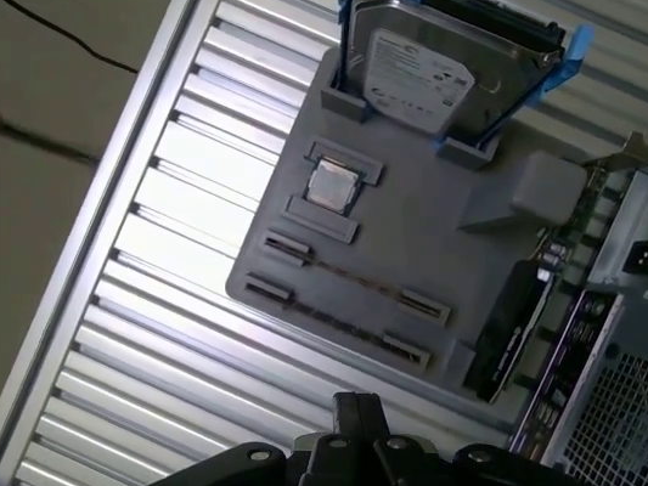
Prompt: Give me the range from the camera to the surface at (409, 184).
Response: 0.361 m.

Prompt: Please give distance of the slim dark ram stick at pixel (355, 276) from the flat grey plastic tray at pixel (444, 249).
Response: 0.069 m.

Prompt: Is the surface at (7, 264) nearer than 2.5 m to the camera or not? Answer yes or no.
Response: Yes.

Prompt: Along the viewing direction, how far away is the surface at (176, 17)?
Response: 0.374 m.

